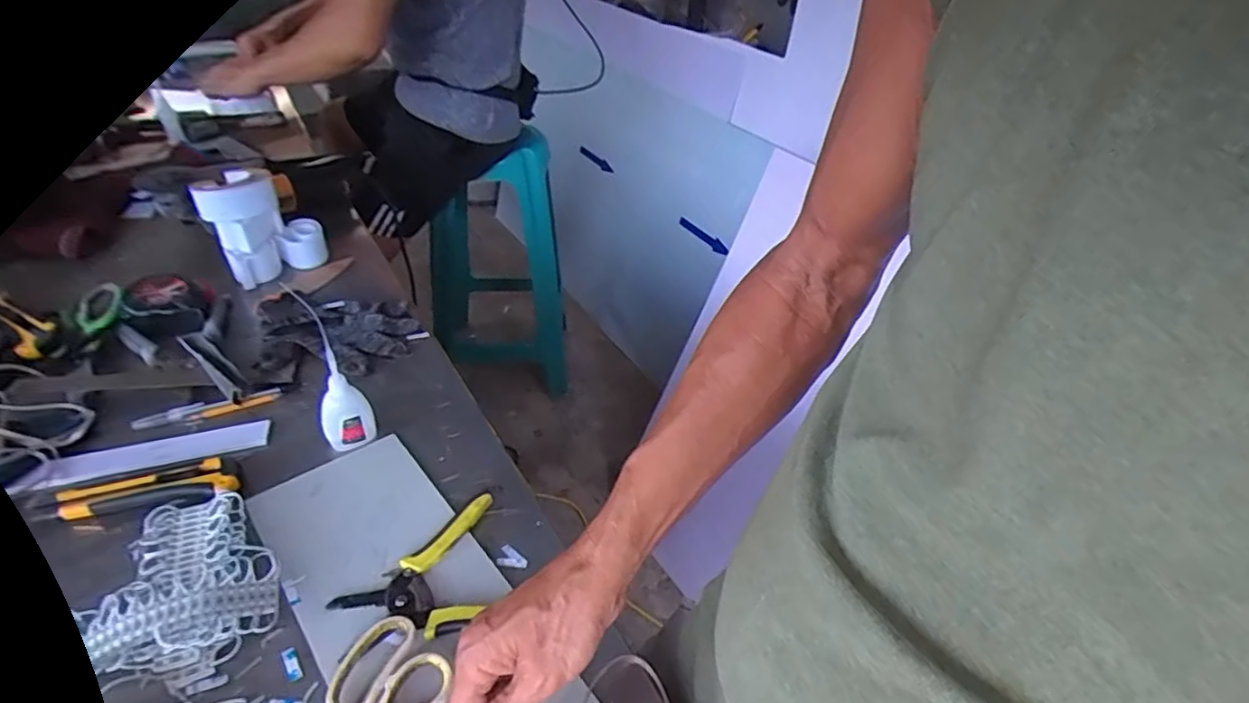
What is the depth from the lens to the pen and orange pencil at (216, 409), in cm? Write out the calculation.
Opposite edges: (131, 425), (283, 394)
Physical size across the line of sight ≈ 15.6 cm
Size in pixels = sqrt((283 - 131)^2 + (425 - 394)^2) = 155 px
Focal length ≈ 610 px
Depth = focal length * physical size / size in pixels = 610 * 15.6 / 155 = 61.4 cm
